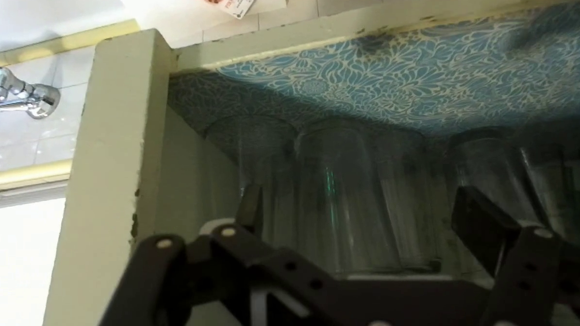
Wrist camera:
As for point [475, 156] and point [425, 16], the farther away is point [475, 156].
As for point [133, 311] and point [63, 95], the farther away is point [63, 95].
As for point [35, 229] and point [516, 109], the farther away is point [35, 229].
